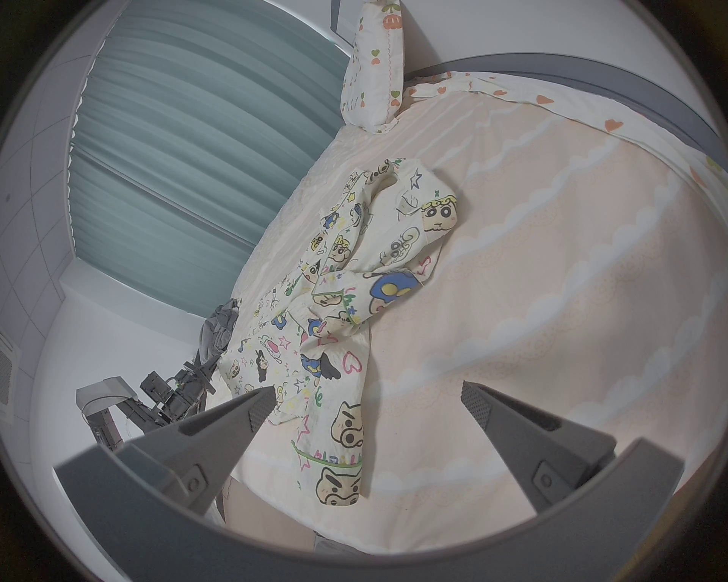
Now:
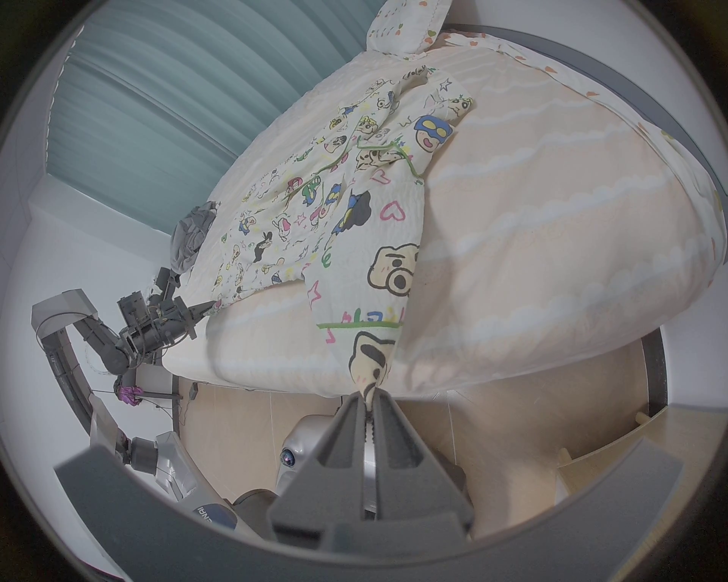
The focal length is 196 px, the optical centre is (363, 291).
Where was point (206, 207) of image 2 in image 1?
[229, 306]
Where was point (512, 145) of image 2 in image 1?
[525, 288]
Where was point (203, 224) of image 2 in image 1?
[227, 323]
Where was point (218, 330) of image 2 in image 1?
[245, 454]
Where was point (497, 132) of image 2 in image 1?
[501, 260]
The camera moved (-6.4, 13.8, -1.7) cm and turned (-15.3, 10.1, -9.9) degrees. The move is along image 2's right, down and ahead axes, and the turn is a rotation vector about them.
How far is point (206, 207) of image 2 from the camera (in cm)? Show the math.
Match in image 1: (229, 306)
Lens distortion: too large to triangulate
Depth ~ 77.1 cm
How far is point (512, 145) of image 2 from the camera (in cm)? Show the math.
Match in image 1: (525, 288)
Lens distortion: too large to triangulate
Depth ~ 14.5 cm
